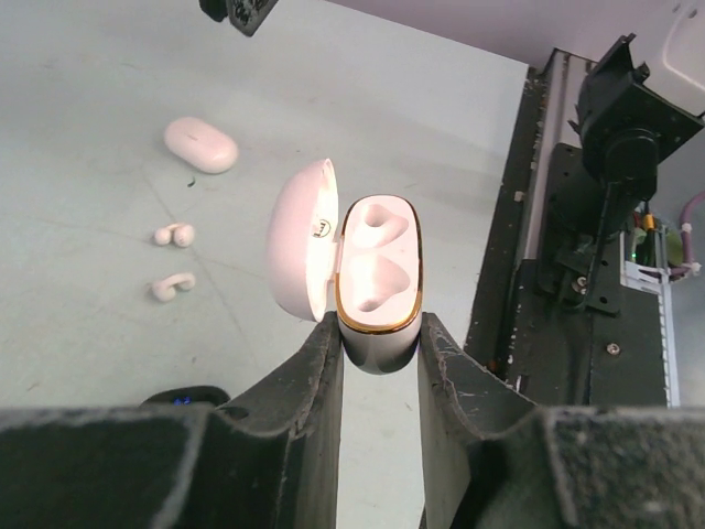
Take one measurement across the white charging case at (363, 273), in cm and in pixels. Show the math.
True size ≈ 4.2 cm
Endpoints: (270, 225), (420, 303)
Size in pixels = sqrt((420 - 270)^2 + (303 - 225)^2) = 169 px
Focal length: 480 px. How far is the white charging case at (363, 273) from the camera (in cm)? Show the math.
Distance from the camera = focal length * true size / size in pixels = 480 * 4.2 / 169 = 11.9 cm
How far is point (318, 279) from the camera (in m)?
0.118
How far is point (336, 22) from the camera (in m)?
0.587
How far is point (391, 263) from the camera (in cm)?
12.5
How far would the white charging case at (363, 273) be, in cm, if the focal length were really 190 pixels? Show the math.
Distance from the camera = focal length * true size / size in pixels = 190 * 4.2 / 169 = 4.7 cm
